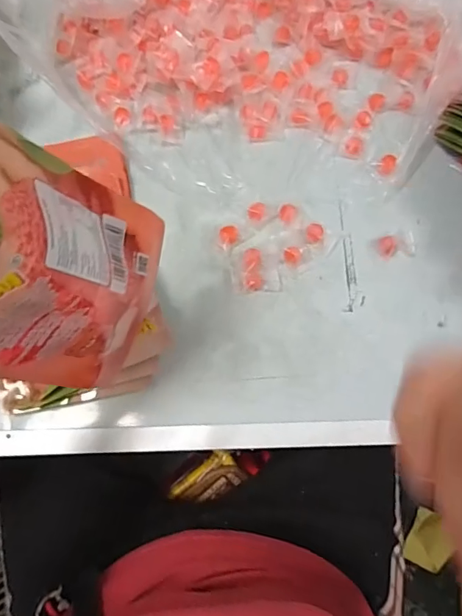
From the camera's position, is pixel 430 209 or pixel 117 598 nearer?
pixel 117 598

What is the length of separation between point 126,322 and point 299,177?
303 mm

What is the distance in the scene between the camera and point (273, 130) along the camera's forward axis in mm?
556

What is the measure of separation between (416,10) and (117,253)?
0.51 m

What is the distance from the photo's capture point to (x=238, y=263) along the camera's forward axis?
19.67 inches

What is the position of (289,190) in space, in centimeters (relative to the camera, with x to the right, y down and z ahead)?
(7.0, -14.1, 53.0)

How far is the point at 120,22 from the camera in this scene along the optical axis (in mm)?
568

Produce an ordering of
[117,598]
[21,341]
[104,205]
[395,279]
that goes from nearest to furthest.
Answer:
[21,341] → [104,205] → [117,598] → [395,279]

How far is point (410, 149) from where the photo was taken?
20.47 inches

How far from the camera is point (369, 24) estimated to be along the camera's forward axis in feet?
1.82

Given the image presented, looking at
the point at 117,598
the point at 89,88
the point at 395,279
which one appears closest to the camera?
the point at 117,598

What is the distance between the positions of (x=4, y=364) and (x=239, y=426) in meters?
0.25

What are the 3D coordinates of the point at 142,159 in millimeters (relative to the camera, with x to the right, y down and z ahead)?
(-108, -182, 539)

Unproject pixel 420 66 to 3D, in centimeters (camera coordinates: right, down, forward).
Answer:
(24.4, -31.1, 56.7)

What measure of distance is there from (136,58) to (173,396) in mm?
424

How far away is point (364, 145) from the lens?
1.795ft

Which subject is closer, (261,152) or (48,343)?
(48,343)

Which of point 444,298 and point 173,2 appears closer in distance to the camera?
point 444,298

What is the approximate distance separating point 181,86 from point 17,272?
424 mm

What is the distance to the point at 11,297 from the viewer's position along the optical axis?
22.7 centimetres

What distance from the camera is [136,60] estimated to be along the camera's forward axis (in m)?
0.56

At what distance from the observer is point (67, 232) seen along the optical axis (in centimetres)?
25.2

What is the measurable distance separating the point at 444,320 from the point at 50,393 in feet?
1.42
